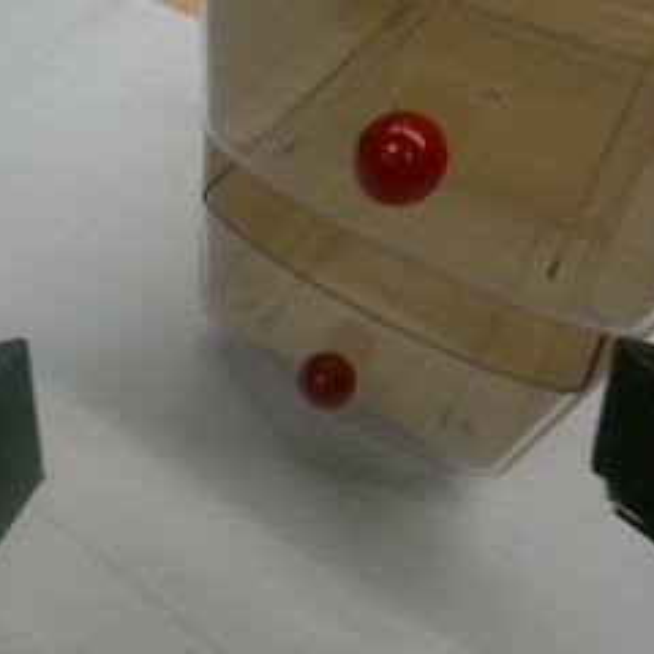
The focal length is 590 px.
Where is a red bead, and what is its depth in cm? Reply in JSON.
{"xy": [328, 380], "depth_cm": 17.5}
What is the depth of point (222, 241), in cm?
18.6
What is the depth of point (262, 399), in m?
0.235
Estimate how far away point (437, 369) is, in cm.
16.2
